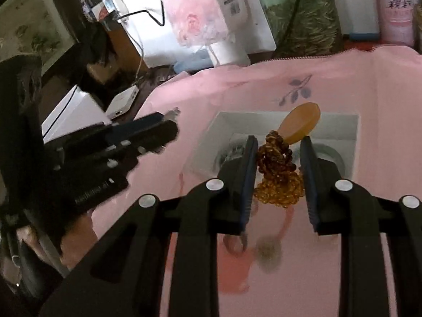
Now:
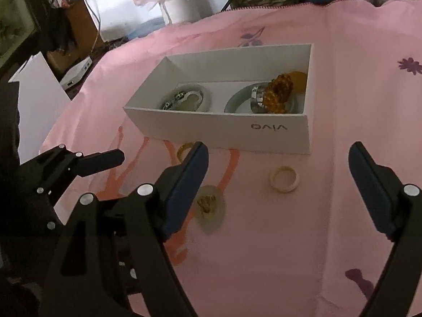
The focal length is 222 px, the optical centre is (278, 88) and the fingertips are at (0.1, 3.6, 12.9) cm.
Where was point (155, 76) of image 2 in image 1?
[212, 129]
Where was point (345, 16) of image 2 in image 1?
[389, 64]
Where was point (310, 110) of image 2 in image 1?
[356, 170]
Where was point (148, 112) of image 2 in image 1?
[209, 164]
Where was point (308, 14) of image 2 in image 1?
[354, 61]
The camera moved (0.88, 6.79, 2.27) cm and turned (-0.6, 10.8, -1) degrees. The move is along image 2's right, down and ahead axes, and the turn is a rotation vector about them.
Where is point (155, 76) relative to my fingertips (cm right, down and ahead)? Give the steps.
In image 1: (212, 129)
Lens distortion: too large to triangulate
Depth by eye: about 23.6 cm
Right of the camera: about -14.8 cm
Down from the camera: about -1.4 cm
Offset = (right, down, depth) - fingertips = (-14.8, -1.4, 23.6) - (0.1, 3.6, 12.9) = (-14.9, -5.0, 10.7) cm
Between the fingers? no
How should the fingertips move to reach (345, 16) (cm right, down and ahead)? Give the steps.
In image 1: (389, 64)
Lens distortion: large, but it has little effect on this depth
Corrected for the turn = (389, 64) rotated by (0.6, -10.8, 1) degrees = (341, 65)
Parallax in y = 65 - 16 = 49 px
Pixels from centre = 65 - 88 = -23 px
Depth = (focal length * move down - pixels from centre * move ahead) / parallax = (222 * 6.79 - (-23) * 2.27) / 49 = (1507.38 - (-52.21)) / 49 = 1559.59 / 49 = 31.8 cm
Right of the camera: about 10.3 cm
Down from the camera: about -10.9 cm
Offset = (right, down, depth) - fingertips = (10.3, -10.9, 31.8) - (0.1, 3.6, 12.9) = (10.2, -14.5, 18.9) cm
Between the fingers? no
